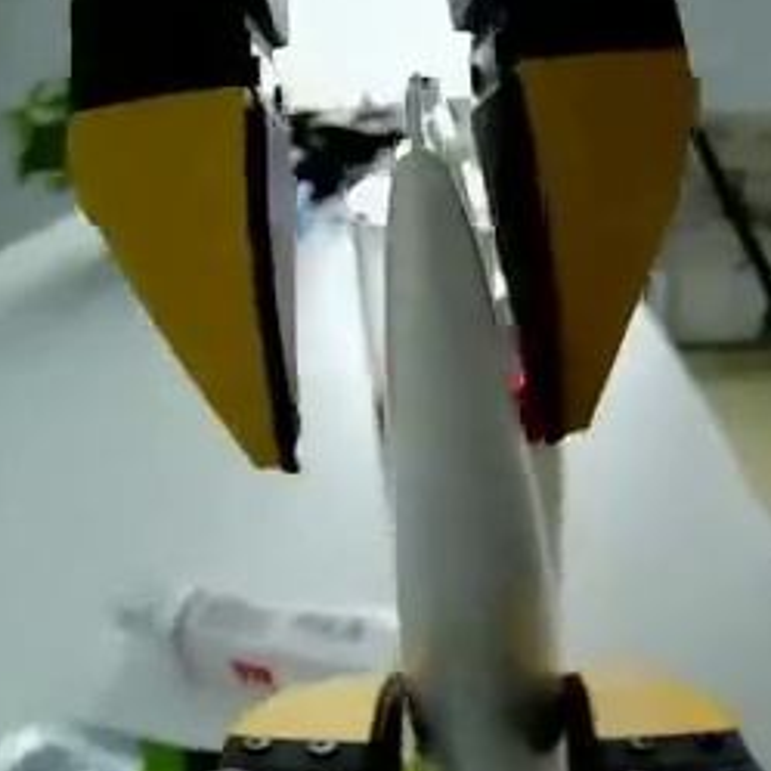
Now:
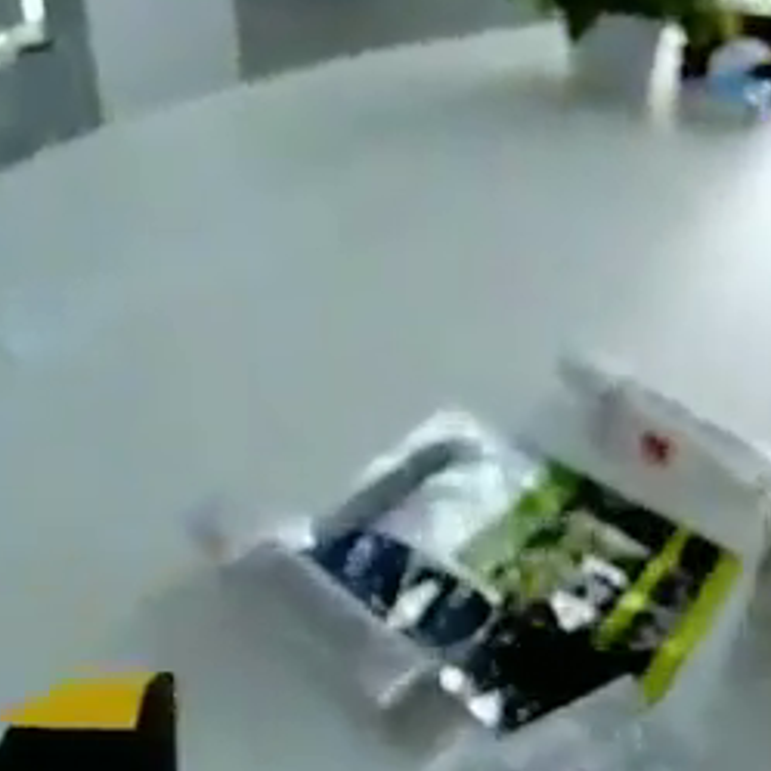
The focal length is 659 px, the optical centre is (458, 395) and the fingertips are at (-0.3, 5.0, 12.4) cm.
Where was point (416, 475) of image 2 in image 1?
out of view
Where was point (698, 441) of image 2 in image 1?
[292, 644]
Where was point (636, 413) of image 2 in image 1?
[212, 639]
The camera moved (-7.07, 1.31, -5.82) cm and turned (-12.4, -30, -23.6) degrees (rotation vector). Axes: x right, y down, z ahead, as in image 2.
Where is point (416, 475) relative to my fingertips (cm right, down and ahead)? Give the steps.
In image 1: out of view, so can't triangulate
Depth ≈ 29.5 cm
Right of the camera = (x − centre x) × depth ÷ focal length = (416 − 458) × 29.5 ÷ 659 = -1.9 cm
Down from the camera = (y − centre y) × depth ÷ focal length = (475 − 395) × 29.5 ÷ 659 = 3.6 cm
Offset = (right, down, depth) − fingertips = (-1.9, 3.6, 29.5) − (-0.3, 5.0, 12.4) = (-1.6, -1.4, 17.1) cm
Would the fingertips close on that exact spot? no
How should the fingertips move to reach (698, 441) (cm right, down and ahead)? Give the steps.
In image 1: (292, 644)
Lens distortion: too large to triangulate
Depth ≈ 27.4 cm
Right of the camera ≈ 10.5 cm
Down from the camera ≈ 2.0 cm
Offset = (right, down, depth) − fingertips = (10.5, 2.0, 27.4) − (-0.3, 5.0, 12.4) = (10.8, -3.0, 15.0) cm
Would the fingertips close on that exact spot? no
